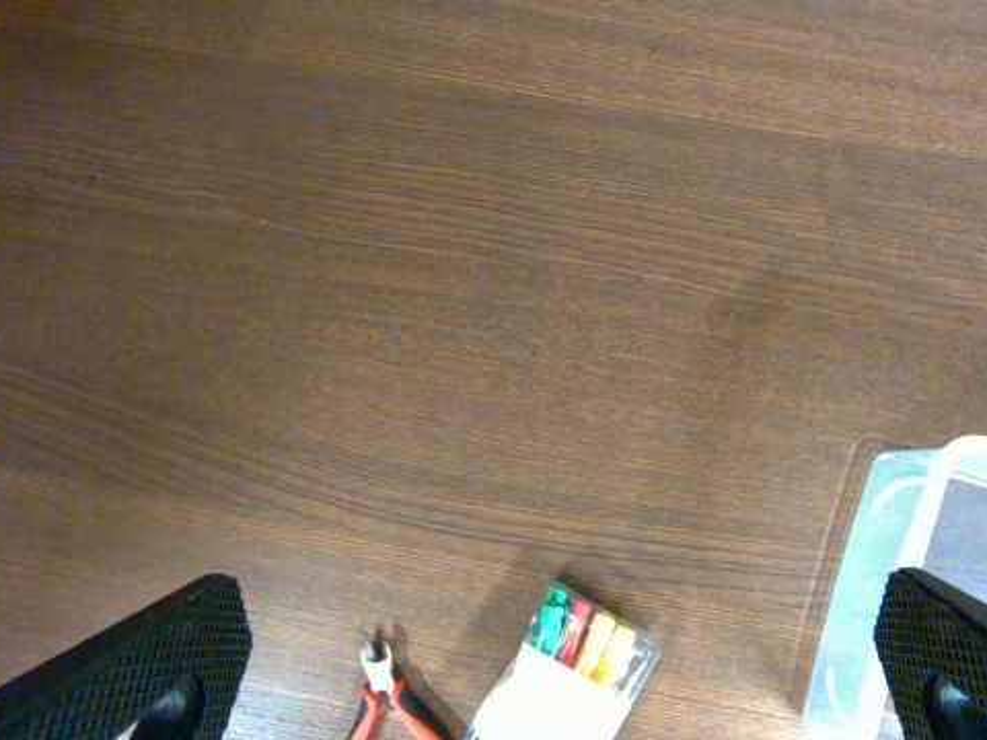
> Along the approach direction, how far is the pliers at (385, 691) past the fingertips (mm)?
Roughly 186 mm
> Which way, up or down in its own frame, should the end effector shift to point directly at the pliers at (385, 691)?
Down
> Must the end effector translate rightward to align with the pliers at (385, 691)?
No
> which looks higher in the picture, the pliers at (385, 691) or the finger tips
The finger tips
